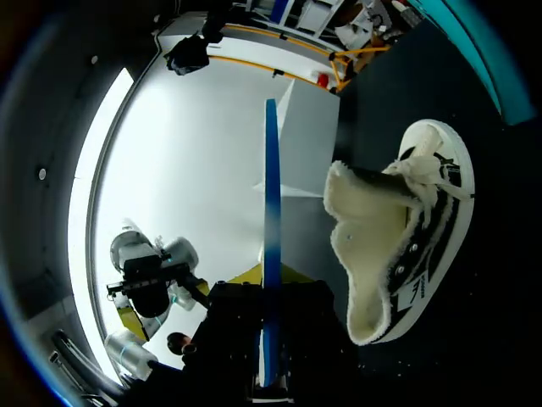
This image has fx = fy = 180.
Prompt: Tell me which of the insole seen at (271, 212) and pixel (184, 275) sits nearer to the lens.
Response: insole seen at (271, 212)

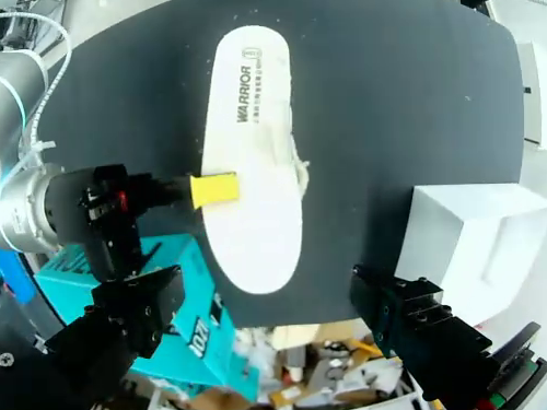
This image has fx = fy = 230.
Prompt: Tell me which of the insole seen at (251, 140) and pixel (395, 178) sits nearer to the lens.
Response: insole seen at (251, 140)

